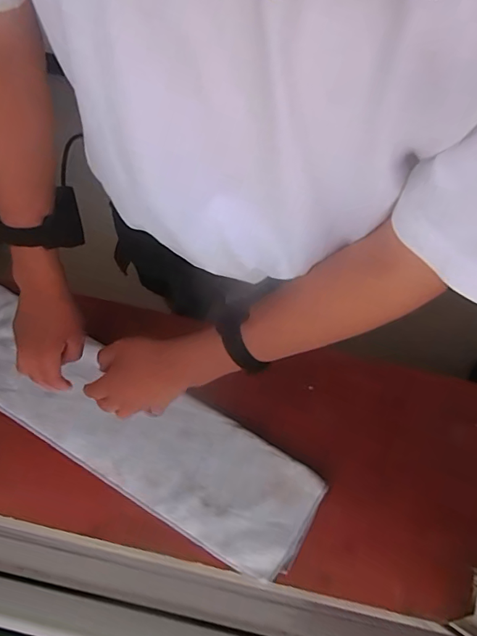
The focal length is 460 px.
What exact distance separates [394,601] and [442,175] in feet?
1.777

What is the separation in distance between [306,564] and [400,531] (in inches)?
5.10

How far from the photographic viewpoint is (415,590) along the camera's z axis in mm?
590

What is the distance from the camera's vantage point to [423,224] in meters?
0.289

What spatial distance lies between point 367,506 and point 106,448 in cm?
35.6

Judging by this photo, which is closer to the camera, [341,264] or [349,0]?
[349,0]

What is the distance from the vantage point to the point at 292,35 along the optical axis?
18.3 cm

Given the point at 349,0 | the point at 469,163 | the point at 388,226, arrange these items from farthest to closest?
the point at 388,226
the point at 469,163
the point at 349,0

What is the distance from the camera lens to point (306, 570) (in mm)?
593

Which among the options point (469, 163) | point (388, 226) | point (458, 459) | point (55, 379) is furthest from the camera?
point (458, 459)

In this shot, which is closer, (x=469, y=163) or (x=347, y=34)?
(x=347, y=34)

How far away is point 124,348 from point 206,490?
238 millimetres

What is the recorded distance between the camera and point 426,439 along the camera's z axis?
2.154 feet

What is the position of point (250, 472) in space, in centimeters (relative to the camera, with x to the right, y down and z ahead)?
(1.4, 20.6, 62.1)

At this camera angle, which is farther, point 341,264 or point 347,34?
point 341,264

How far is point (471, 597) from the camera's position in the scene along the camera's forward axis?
609 millimetres

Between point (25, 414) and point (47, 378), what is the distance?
110mm

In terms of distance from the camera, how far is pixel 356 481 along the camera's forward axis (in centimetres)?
63.1

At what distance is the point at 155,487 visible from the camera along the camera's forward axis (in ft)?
1.977

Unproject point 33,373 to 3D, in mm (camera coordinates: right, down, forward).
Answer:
(-246, 67, 541)

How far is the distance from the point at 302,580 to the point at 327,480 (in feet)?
0.409

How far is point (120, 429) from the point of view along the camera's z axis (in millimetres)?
629

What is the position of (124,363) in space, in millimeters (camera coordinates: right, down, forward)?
(-124, 49, 493)
